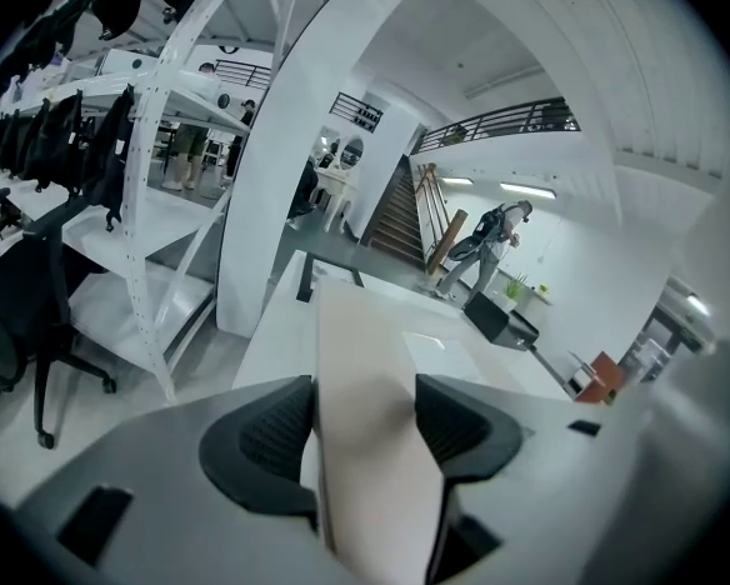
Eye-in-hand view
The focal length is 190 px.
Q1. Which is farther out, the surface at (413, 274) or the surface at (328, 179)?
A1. The surface at (413, 274)

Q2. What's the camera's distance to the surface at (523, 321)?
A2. 0.54 m

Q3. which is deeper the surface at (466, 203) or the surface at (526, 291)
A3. The surface at (466, 203)

